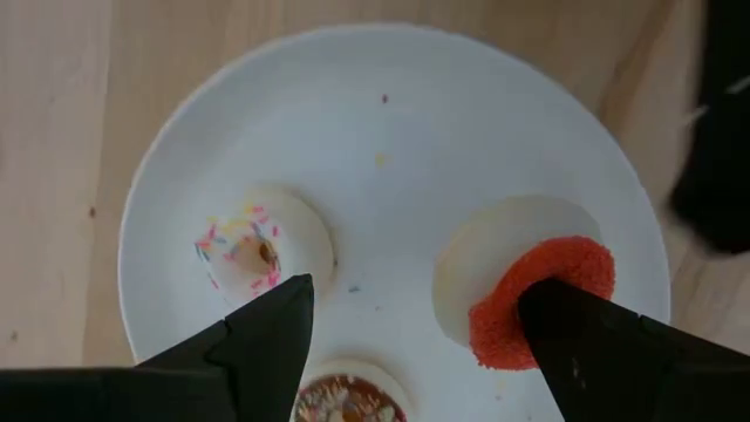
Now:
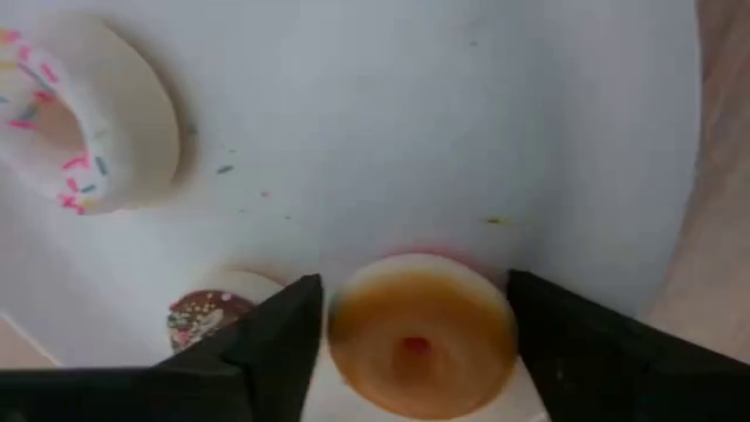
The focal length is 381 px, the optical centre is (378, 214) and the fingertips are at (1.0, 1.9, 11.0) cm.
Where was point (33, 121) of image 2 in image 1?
[236, 256]
